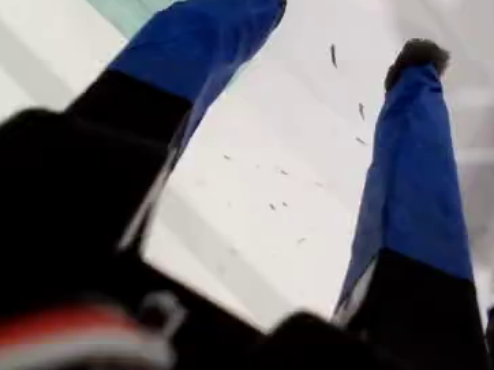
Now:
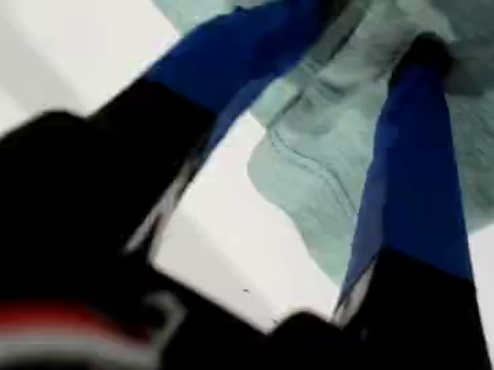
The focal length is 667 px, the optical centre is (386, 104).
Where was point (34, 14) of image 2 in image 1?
out of view
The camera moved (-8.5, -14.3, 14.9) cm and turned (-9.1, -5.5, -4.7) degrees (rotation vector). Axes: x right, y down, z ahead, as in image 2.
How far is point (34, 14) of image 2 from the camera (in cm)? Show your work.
Match in image 1: out of view, so can't triangulate
Depth ≈ 21.5 cm
